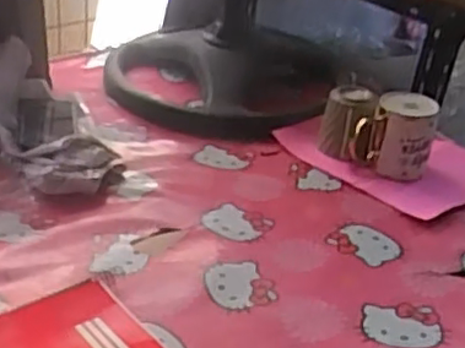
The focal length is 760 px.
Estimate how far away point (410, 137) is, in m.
0.978
